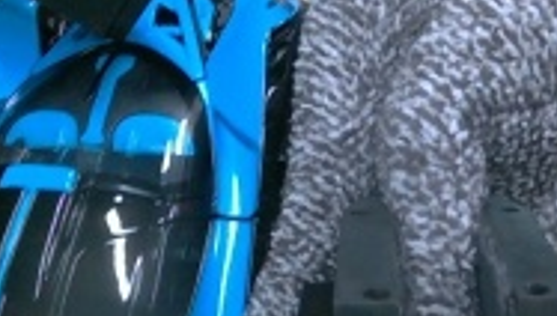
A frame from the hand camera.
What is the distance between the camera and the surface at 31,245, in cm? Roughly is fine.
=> 10 cm from the camera.
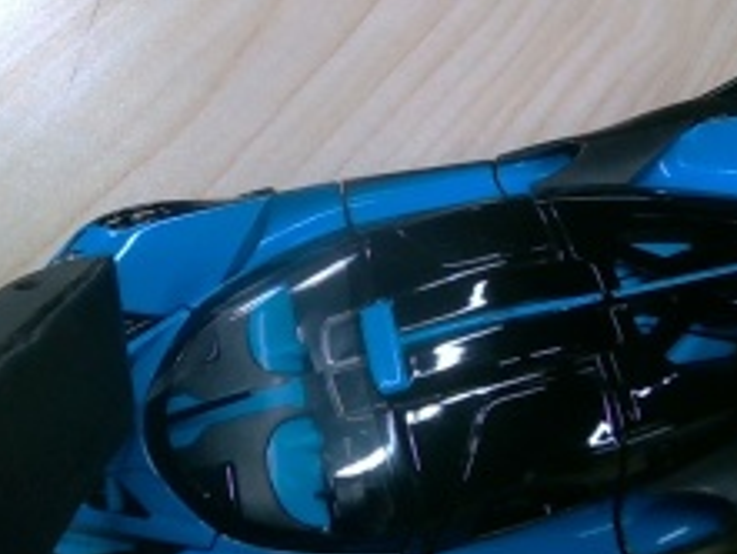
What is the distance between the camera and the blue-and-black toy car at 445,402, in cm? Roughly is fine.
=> 9 cm from the camera.
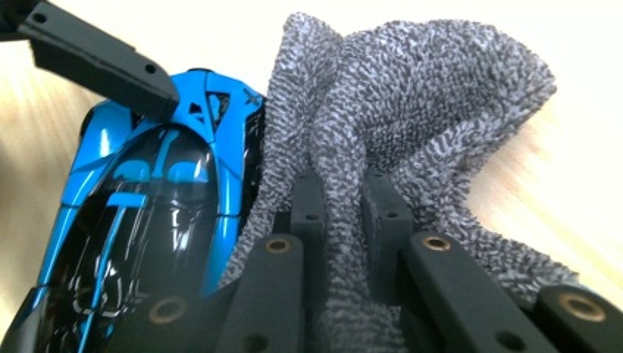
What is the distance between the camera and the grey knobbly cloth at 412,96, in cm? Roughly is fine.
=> 8 cm from the camera.
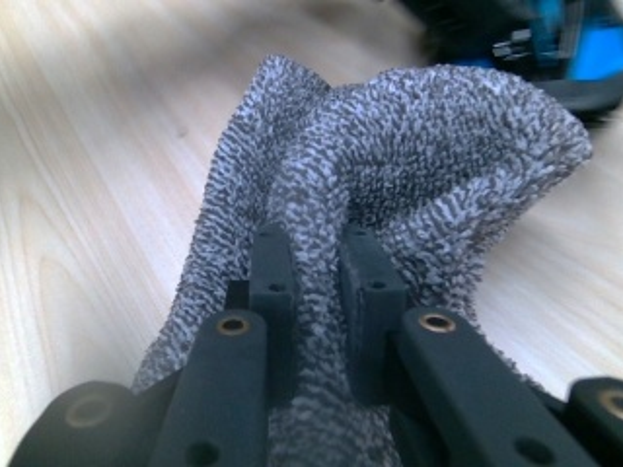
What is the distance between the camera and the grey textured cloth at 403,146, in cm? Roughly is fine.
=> 9 cm from the camera.
